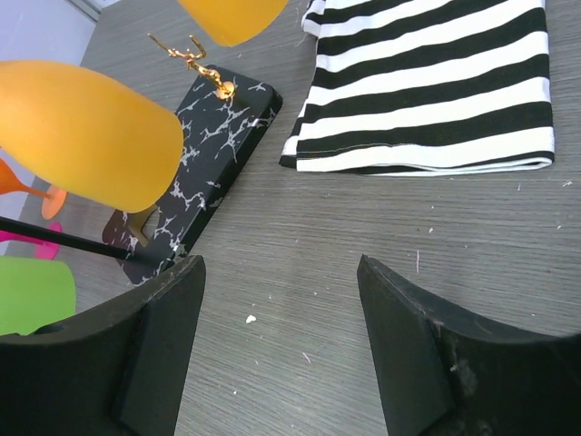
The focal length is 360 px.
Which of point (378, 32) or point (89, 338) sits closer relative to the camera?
point (89, 338)

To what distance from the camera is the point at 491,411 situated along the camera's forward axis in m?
0.060

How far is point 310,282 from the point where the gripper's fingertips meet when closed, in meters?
0.156

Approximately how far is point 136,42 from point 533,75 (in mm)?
608

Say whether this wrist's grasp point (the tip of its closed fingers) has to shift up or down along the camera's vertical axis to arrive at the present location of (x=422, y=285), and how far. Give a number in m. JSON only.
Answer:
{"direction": "down", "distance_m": 0.027}

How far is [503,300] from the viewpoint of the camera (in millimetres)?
224

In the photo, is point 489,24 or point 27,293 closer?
point 27,293

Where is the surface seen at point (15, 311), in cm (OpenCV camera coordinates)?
(-17.4, 5.8, 22.8)

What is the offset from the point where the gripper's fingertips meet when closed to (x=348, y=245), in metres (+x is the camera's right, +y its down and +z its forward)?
(0.053, 0.001, 0.142)

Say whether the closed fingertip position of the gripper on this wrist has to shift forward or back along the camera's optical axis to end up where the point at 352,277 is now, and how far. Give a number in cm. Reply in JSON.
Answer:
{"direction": "forward", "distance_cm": 13.2}

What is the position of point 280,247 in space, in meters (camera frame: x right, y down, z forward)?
(-0.005, 0.023, 0.327)

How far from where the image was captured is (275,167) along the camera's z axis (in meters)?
0.359

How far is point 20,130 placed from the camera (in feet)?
0.616

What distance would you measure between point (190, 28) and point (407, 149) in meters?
0.421

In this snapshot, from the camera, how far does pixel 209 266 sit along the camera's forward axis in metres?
0.366

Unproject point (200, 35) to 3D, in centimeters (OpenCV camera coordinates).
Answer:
(-12.3, -26.7, 50.8)

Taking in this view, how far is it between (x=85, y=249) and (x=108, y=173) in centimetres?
21.3

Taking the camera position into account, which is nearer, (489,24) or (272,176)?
(489,24)

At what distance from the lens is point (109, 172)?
219 millimetres

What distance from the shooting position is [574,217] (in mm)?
217

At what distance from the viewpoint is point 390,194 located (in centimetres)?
28.5

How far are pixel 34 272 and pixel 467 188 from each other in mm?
311

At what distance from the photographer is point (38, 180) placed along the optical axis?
2.183ft

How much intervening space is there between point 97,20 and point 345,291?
0.856 m

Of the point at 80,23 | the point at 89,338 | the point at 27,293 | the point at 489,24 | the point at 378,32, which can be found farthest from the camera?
the point at 80,23

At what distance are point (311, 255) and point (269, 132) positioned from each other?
14.8cm

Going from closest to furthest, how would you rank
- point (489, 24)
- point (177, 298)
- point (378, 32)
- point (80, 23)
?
point (177, 298), point (489, 24), point (378, 32), point (80, 23)
